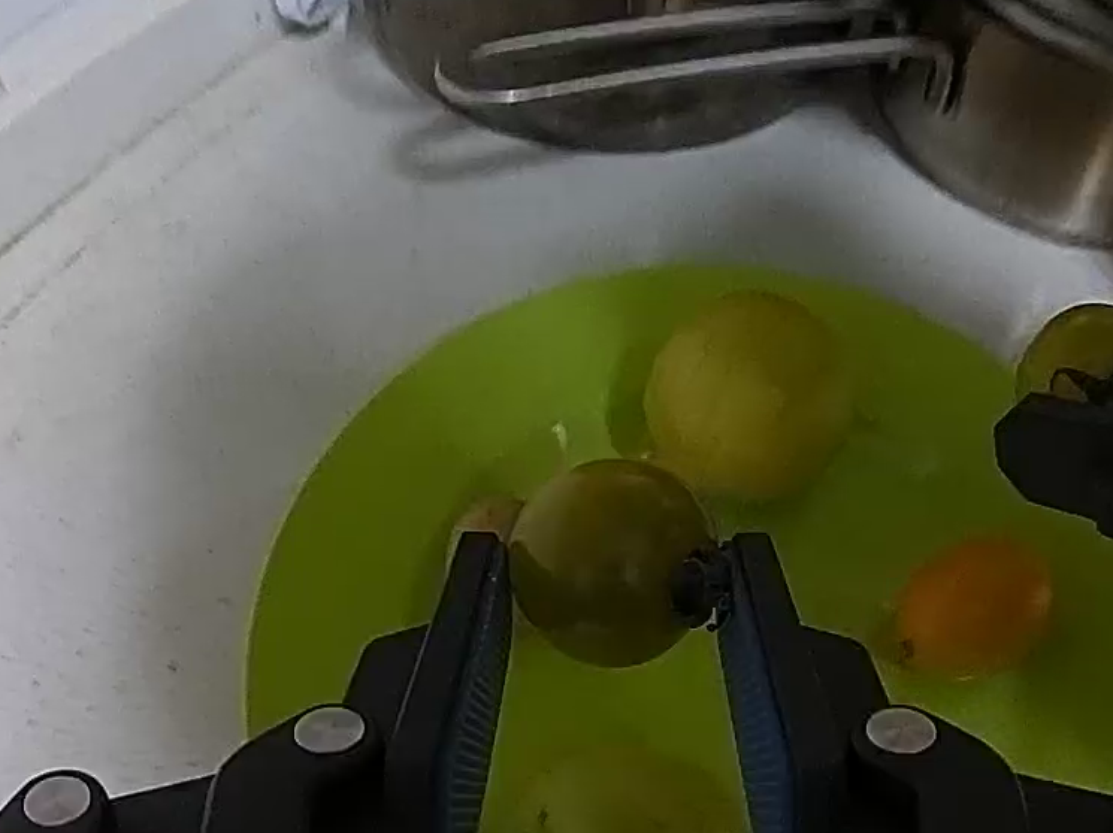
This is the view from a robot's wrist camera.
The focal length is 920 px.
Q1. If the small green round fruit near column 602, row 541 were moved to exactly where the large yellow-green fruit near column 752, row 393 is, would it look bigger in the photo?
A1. No

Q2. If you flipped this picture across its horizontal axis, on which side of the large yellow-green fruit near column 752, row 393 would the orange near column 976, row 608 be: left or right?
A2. Right

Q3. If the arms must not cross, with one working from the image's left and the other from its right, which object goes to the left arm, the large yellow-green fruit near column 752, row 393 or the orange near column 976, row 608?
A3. The large yellow-green fruit

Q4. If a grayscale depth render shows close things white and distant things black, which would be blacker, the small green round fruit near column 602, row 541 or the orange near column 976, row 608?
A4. The orange

